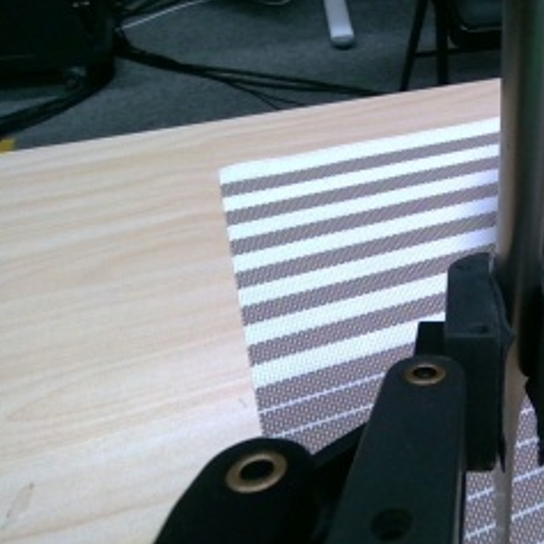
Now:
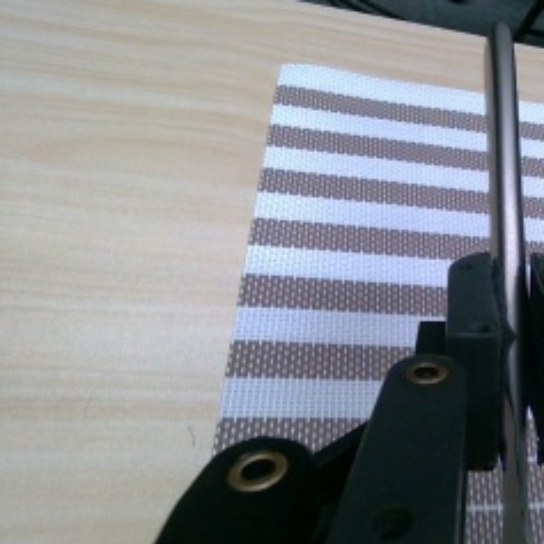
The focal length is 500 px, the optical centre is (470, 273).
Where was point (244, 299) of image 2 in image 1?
[246, 322]
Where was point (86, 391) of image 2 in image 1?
[173, 400]
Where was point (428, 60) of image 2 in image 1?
[317, 131]
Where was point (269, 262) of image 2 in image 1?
[254, 296]
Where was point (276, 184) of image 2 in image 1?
[242, 248]
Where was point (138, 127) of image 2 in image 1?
[141, 242]
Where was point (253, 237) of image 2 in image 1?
[239, 285]
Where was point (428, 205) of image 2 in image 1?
[345, 228]
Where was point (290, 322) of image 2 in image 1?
[279, 326]
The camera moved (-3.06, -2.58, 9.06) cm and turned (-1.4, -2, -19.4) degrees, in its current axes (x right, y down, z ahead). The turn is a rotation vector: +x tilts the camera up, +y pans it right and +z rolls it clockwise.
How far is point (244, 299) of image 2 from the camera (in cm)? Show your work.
In image 1: (246, 322)
Lens distortion: small
Corrected for the turn = (246, 322) rotated by (1.4, 2, 19.4) degrees = (265, 236)
Disparity in y = 236 − 299 = -63 px
Pixels from centre = 236 − 273 = -37 px
Depth = (focal length × move down − pixels from centre × move ahead) ÷ disparity = (500 × (-2.58) − (-37) × 9.06) ÷ (-63) = (-1290 − (-335.22)) ÷ (-63) = -954.78 ÷ (-63) = 15.2 cm
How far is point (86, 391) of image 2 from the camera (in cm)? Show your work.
In image 1: (173, 400)
Lens distortion: too large to triangulate
Depth ≈ 13.0 cm
